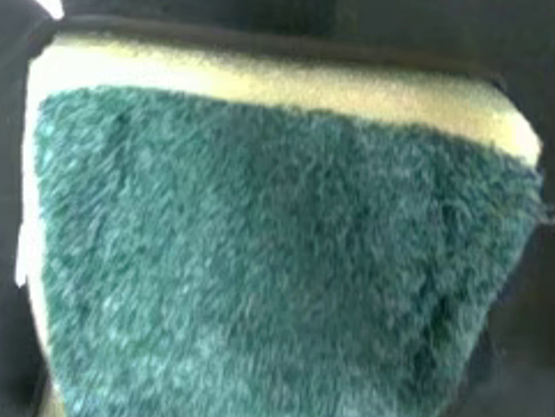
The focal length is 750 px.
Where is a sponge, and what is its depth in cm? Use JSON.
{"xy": [282, 203], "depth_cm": 7.4}
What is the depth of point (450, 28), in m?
0.10
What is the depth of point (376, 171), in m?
0.07
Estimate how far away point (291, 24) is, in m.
0.10
